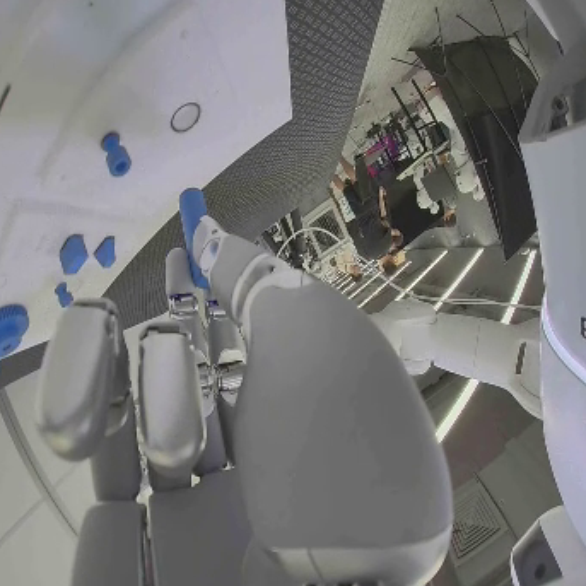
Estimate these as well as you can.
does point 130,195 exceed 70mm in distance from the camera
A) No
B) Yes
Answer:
B
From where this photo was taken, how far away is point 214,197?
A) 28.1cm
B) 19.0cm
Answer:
A
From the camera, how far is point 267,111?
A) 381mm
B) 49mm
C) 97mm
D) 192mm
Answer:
D
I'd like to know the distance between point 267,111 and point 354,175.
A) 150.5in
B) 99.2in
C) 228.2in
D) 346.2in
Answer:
B
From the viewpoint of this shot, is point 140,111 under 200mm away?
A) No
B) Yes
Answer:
B
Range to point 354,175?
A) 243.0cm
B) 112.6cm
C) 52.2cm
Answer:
A
